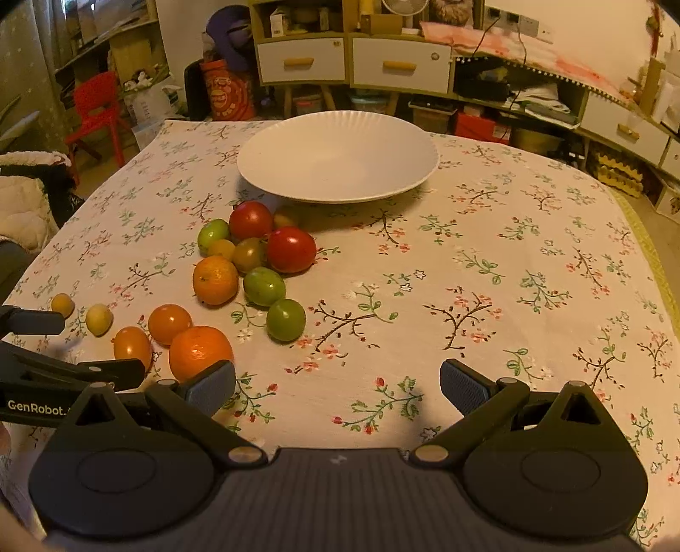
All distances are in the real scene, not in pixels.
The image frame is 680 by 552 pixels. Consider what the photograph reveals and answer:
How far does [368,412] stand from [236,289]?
13.2 centimetres

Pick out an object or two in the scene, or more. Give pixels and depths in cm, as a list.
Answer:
- red chair [98,113]: 111.9 cm
- big orange [201,351]: 17.3 cm

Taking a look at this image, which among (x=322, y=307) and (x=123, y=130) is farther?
(x=123, y=130)

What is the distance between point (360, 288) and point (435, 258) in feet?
0.232

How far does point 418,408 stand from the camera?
0.171 metres

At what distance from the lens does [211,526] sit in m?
0.035

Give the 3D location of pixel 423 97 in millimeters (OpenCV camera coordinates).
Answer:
(326, -738, 1014)

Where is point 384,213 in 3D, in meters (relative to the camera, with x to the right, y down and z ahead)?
(0.043, -0.071, 0.285)

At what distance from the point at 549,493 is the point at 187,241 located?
32.1cm

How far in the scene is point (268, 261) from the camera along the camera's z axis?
241 millimetres

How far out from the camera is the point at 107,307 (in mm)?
224

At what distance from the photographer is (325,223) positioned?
27.9cm

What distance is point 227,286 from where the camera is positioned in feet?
0.730

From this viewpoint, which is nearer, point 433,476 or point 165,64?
point 433,476

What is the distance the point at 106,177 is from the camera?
1.117 meters

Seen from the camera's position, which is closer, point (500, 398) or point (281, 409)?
point (500, 398)

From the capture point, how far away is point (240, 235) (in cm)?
25.9

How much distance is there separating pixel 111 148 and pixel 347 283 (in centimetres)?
189.4
